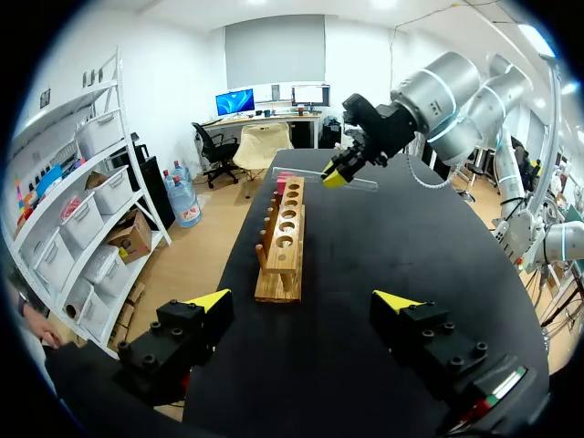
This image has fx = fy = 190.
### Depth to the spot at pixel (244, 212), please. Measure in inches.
69 inches

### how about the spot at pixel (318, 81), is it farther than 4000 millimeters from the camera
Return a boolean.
false

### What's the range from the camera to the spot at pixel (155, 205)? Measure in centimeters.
139 centimeters

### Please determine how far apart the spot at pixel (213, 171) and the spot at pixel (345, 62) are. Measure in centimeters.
254 centimeters

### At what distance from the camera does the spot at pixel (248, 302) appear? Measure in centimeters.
27 centimeters

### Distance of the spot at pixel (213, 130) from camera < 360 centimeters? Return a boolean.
true

